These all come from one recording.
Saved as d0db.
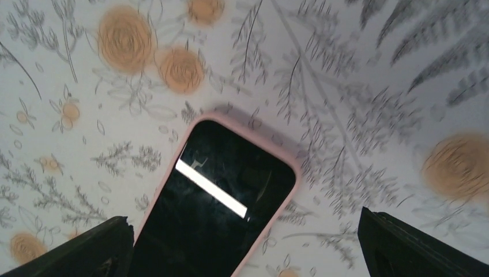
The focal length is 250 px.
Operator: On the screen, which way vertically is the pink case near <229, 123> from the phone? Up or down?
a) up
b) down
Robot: a) up
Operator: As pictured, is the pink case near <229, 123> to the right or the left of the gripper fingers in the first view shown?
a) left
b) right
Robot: a) left
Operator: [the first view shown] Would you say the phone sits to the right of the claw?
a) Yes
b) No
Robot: b) No
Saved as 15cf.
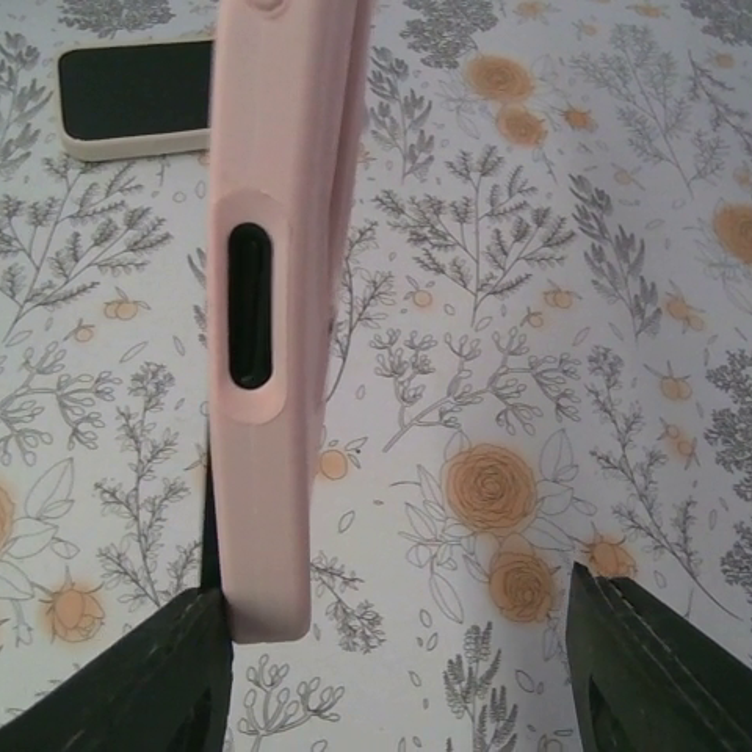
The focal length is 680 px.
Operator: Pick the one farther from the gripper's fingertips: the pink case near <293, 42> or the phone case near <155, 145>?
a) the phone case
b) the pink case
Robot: a) the phone case
